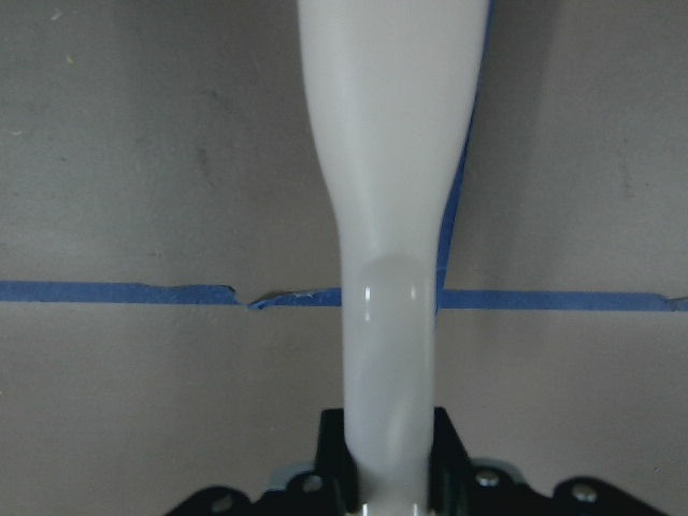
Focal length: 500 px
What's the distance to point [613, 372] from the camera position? 24.2 cm
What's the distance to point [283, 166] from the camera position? 18.3 cm
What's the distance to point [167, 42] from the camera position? 16.0 cm
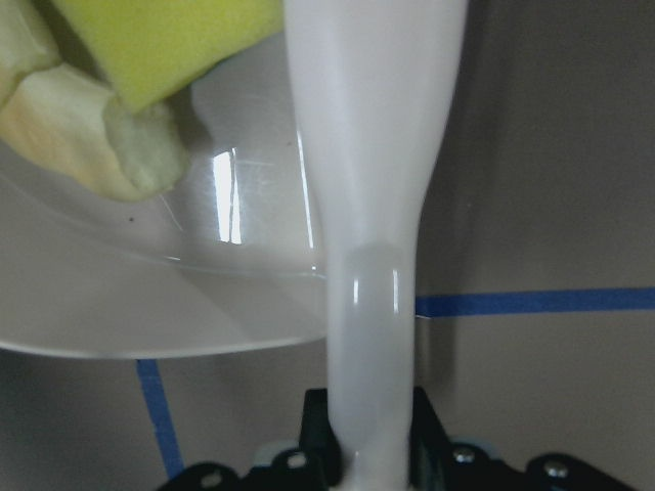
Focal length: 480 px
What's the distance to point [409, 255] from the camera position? 12.3 cm
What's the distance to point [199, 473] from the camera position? 10.5 cm
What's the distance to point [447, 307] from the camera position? 18.9 cm
